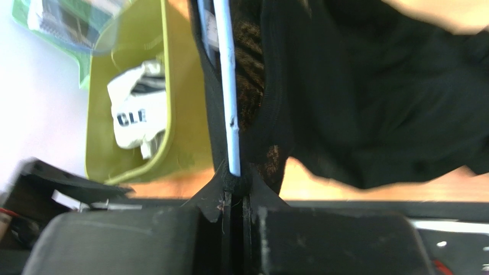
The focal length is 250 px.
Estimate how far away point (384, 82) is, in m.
0.333
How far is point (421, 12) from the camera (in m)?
0.348
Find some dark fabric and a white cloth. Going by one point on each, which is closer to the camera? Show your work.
Dark fabric: pixel (362, 81), depth ≈ 34.3 cm
White cloth: pixel (136, 90), depth ≈ 52.3 cm
Compare the depths: 34.3 < 52.3
Answer: dark fabric
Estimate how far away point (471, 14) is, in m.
0.317
